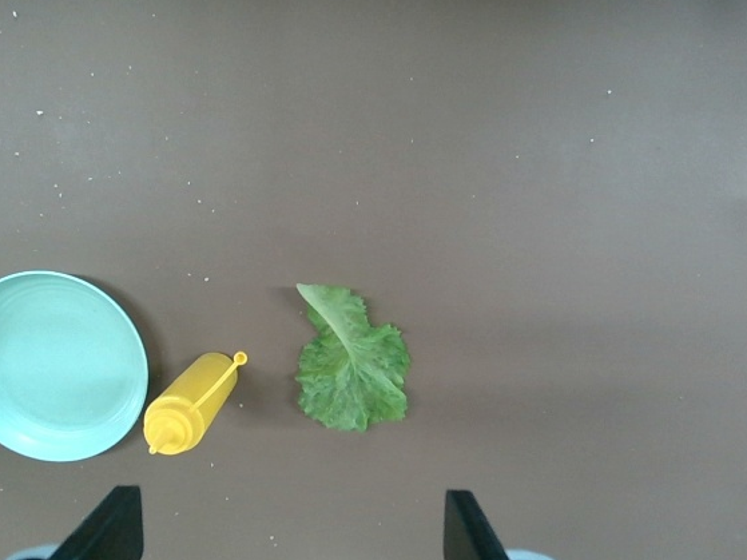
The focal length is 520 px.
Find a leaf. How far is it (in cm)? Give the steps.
Pixel: (353, 368)
Opposite edges: (353, 294), (353, 429)
Size in pixels = 429 - 294 = 135 px
Actual size ~ 14.1 cm
Depth = focal length * actual size / size in pixels = 520 * 14.1 / 135 = 54.3 cm
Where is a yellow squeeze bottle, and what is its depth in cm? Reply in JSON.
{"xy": [178, 418], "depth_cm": 38.9}
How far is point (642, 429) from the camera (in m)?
0.55
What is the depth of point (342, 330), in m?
0.50
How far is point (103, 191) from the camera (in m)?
0.51
